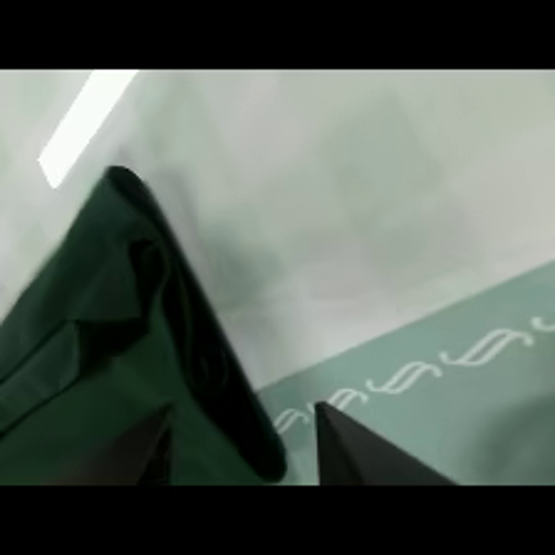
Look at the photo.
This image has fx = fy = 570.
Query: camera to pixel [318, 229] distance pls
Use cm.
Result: 24.0 centimetres
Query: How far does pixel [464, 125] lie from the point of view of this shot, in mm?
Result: 193 millimetres
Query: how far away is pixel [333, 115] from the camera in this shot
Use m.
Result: 0.223 metres
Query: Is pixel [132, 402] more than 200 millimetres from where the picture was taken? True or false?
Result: True
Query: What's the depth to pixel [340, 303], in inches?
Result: 9.5 inches
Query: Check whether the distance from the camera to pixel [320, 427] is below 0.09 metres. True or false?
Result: False
